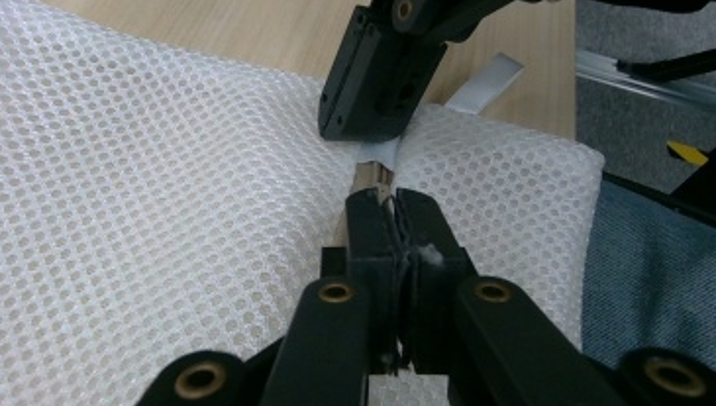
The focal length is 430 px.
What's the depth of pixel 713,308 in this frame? 18.0 centimetres
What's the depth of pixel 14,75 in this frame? 13.2 centimetres
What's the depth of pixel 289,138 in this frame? 13.8 centimetres
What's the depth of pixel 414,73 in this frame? 11.9 centimetres
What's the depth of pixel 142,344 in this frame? 10.9 centimetres
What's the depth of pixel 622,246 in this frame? 20.5 centimetres
